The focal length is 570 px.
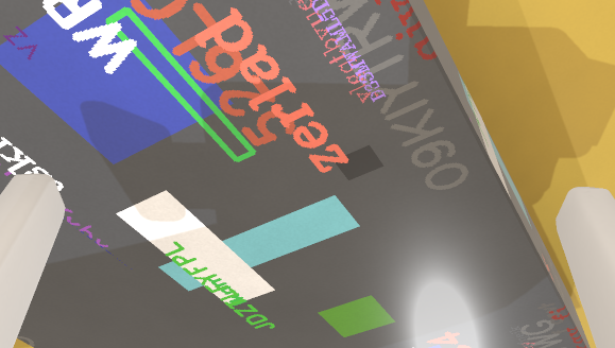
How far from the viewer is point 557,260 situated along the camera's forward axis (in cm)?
22.4

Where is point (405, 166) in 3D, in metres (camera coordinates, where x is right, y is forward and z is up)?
(0.024, 0.142, 0.002)

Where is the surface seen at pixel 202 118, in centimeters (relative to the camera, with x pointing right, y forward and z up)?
(-2.4, 13.2, 1.3)

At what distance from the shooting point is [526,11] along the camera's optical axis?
151 mm

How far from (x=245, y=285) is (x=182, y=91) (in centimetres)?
7.4

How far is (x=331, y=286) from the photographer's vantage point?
0.177 meters

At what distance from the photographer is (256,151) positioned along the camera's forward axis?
13.9cm

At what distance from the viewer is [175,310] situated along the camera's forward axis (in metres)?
0.187

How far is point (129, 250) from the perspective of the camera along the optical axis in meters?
0.166

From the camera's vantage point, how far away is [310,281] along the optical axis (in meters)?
0.176

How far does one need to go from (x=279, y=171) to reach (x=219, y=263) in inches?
1.67

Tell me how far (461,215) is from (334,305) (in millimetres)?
54

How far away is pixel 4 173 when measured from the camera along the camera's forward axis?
144 mm

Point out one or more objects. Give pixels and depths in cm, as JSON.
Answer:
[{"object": "box", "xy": [208, 161], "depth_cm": 14.1}]
